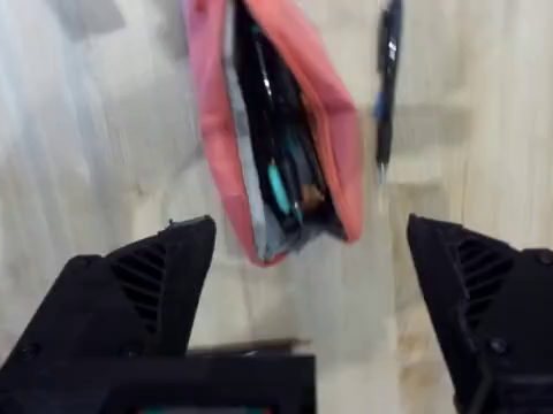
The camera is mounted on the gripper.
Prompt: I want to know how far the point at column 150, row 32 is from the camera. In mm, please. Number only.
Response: 333

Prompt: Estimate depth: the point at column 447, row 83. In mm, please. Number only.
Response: 325

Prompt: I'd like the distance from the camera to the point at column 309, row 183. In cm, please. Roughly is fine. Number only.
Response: 33

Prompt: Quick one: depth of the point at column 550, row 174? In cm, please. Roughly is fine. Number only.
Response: 34

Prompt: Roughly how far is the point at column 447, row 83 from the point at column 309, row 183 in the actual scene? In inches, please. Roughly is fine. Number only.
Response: 5

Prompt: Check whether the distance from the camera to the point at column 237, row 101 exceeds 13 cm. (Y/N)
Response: Y

